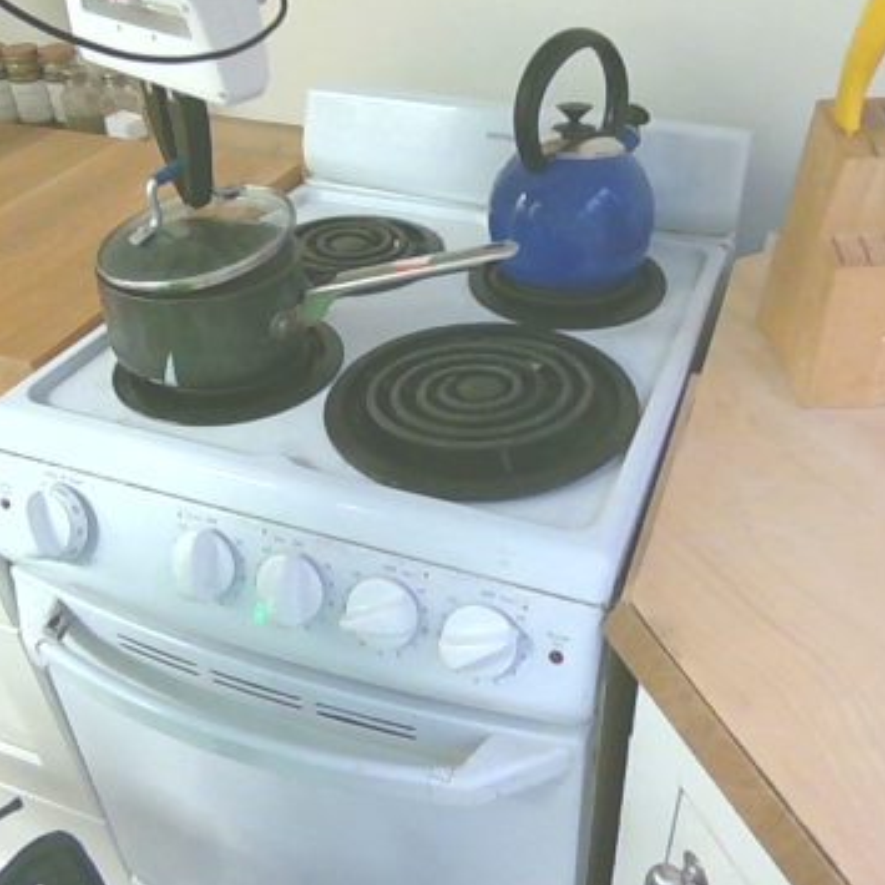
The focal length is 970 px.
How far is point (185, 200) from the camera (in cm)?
73.2
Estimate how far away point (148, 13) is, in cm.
64.3
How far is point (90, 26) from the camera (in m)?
0.70
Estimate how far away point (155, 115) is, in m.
0.71
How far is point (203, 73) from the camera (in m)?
0.62
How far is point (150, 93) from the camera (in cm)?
69.6
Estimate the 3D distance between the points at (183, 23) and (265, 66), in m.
0.06
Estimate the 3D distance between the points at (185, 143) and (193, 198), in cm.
4.5
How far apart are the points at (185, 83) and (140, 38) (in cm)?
5.1
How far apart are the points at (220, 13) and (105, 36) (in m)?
0.14
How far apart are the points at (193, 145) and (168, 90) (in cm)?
4.2
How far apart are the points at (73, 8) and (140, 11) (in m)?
0.09
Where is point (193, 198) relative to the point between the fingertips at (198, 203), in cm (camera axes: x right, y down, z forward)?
0.1, -0.1, -1.5
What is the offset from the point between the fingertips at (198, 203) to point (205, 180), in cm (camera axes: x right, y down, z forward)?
1.0, -1.4, -1.5
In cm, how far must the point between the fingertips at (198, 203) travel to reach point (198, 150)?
4.7
